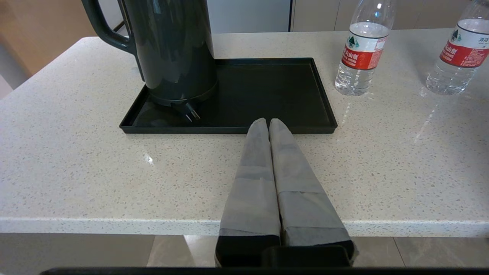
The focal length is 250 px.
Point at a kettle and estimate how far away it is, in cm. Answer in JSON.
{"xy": [169, 42], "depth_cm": 38.1}
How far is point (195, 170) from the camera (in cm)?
35.5
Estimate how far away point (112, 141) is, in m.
0.41
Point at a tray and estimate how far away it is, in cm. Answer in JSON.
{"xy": [270, 87], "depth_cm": 49.7}
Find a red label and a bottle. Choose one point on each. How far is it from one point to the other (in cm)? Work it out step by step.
Red label: pixel (459, 55), depth ≈ 41.2 cm
Bottle: pixel (372, 20), depth ≈ 37.8 cm
Gap in the image plane ≈ 17.1 cm
Depth gap = 41.2 - 37.8 = 3.4 cm
Straight-line distance = sqrt(gap in the image plane^2 + depth gap^2) = sqrt(17.1^2 + 3.4^2) = 17.4 cm
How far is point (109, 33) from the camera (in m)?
0.42
